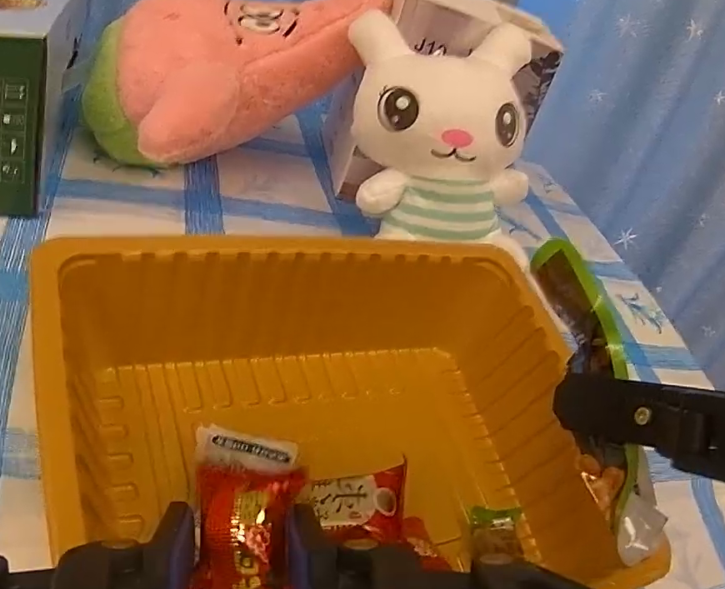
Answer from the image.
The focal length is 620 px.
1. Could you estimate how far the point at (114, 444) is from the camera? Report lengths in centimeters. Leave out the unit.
26.4
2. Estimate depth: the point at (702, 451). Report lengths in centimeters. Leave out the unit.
13.3
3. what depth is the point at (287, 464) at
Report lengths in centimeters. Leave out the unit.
26.7
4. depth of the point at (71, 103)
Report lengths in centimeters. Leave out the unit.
43.5
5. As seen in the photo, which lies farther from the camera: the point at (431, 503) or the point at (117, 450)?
point at (431, 503)
